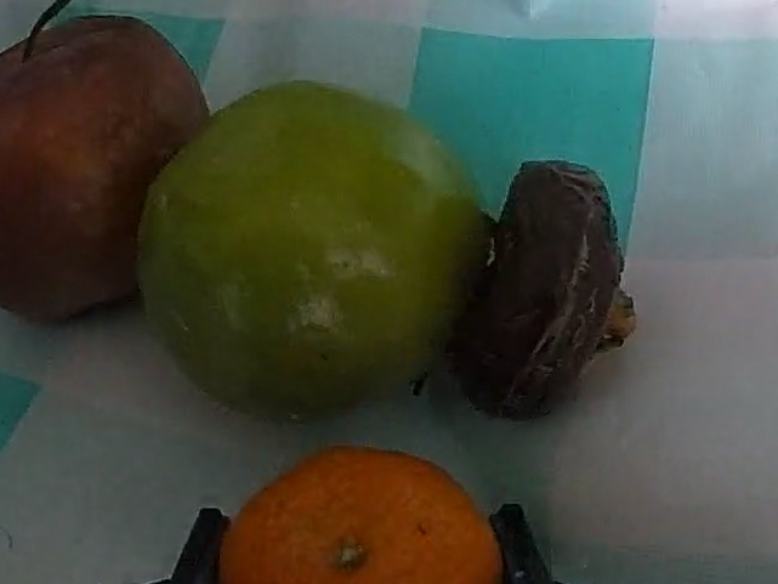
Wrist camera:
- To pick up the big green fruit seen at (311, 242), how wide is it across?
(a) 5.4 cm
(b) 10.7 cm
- a
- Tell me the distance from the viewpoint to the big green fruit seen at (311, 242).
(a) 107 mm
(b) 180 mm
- a
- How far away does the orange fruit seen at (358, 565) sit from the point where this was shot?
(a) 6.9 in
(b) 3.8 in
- b
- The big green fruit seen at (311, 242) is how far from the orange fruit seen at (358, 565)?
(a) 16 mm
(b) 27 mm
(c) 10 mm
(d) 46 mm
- d
